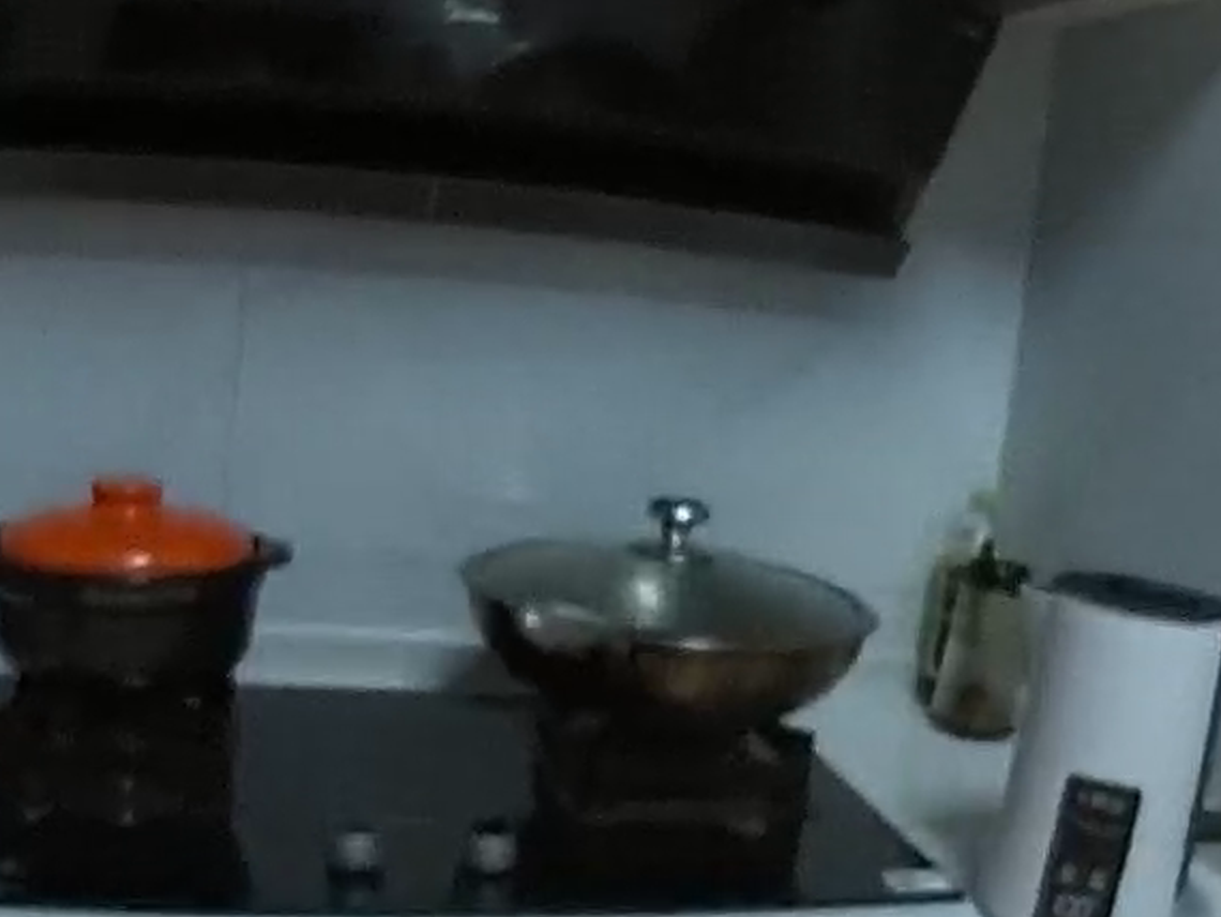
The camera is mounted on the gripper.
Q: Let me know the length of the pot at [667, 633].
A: roughly 11.7 inches
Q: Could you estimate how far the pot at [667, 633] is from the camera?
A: roughly 35.6 inches
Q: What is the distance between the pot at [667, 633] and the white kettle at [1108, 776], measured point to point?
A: roughly 12.2 inches
